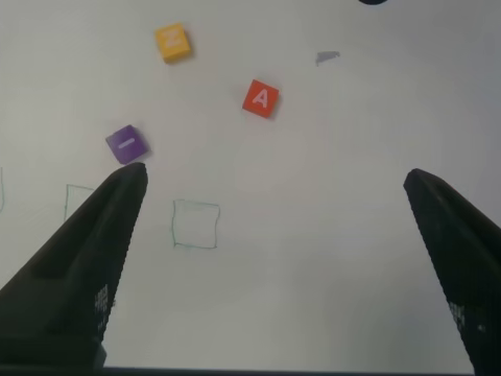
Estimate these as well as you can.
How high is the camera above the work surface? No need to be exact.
37 cm
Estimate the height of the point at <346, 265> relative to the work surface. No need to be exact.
0 cm
